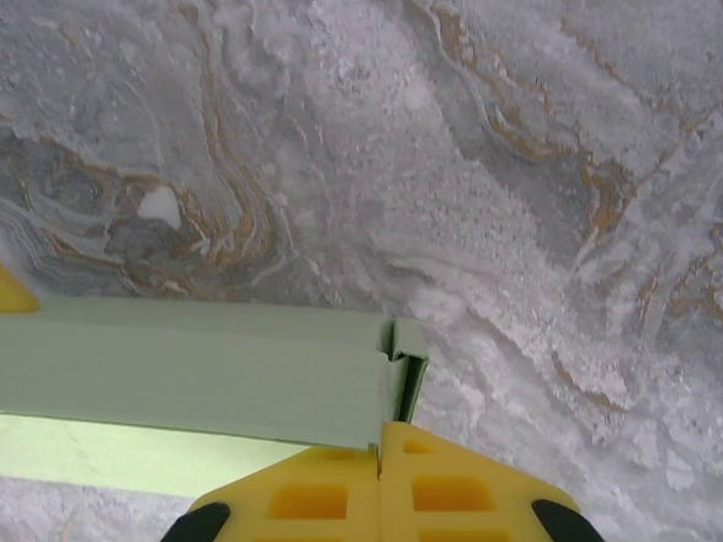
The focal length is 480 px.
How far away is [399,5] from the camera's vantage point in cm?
21.3

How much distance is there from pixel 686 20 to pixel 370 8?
0.14 meters

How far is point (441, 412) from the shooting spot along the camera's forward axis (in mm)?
211

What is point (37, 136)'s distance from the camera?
0.760ft

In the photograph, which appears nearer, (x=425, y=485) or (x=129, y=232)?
(x=425, y=485)

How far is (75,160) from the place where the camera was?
229mm

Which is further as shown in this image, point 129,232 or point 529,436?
point 129,232

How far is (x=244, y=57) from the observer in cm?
22.1

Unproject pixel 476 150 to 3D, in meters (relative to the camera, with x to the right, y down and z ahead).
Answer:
(0.050, -0.053, 0.209)

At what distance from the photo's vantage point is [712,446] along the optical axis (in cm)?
19.8

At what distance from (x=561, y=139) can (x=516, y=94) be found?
28mm

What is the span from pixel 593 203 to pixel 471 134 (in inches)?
2.38

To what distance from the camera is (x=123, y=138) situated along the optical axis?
0.23m

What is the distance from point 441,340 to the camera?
0.691 feet

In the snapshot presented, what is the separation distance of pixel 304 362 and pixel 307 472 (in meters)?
0.03

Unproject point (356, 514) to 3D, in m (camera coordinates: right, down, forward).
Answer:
(-0.001, 0.032, 0.062)

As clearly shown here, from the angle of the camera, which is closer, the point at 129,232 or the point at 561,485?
the point at 561,485
